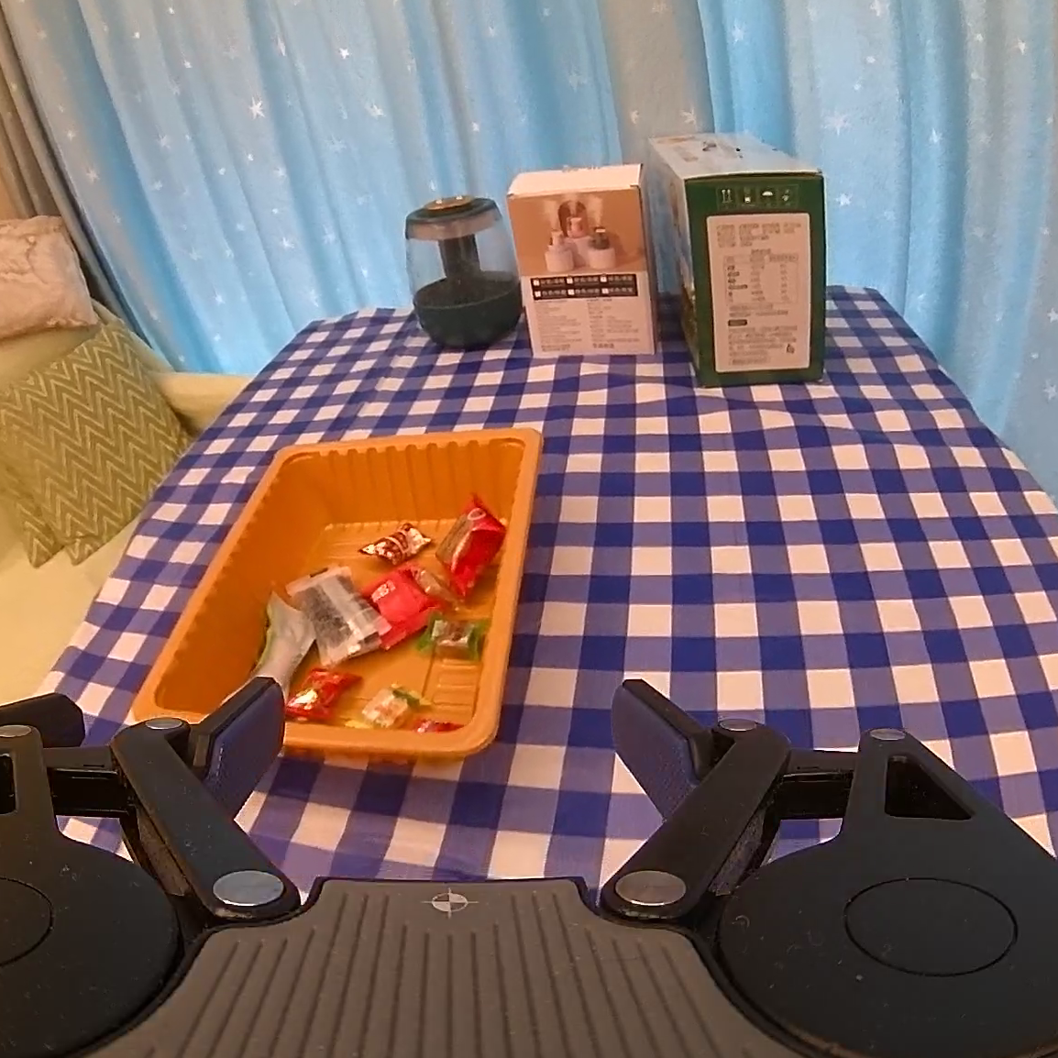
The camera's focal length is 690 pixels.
**The grey striped packet near (332, 612) is how far from the camera? [centimeters] Just the number.**
45.0

**Which of these is closer to the viewer: the orange tray near (203, 608) or the dark green jar near (460, 275)?**
orange tray

**How wide is the grey striped packet near (332, 612) from the gripper's point of view? [centimeters] Just the number.**
4.0

**which one closer to camera, the green box near (747, 259) or the white box near (587, 261)?**
green box

